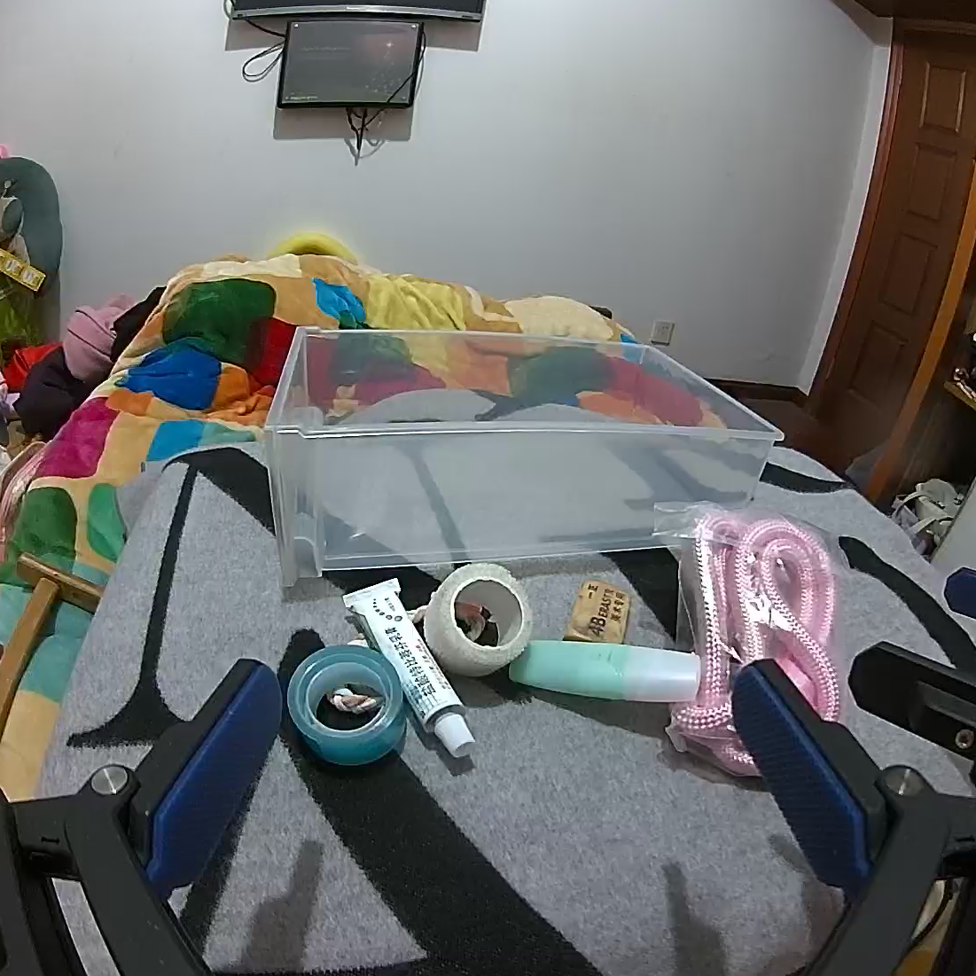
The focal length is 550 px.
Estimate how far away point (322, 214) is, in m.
1.43
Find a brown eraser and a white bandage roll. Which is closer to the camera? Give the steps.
Brown eraser: pixel (601, 612), depth: about 22.8 cm
White bandage roll: pixel (479, 620), depth: about 20.6 cm
Compare the depths: 20.6 < 22.8
Closer: white bandage roll
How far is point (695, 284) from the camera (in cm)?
192.7
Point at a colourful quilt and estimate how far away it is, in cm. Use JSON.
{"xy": [198, 363], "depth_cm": 59.3}
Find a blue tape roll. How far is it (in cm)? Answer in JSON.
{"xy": [348, 705], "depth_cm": 17.6}
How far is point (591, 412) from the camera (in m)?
0.38
